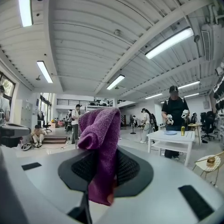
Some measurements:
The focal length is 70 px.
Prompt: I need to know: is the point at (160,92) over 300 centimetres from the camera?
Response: yes

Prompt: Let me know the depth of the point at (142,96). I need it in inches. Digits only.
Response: 210.2

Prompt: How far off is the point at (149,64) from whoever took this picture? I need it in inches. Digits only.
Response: 80.5

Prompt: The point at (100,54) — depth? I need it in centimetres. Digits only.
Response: 164.2

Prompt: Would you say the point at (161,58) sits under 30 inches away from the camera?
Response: no

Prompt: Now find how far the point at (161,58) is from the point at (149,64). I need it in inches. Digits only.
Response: 19.5

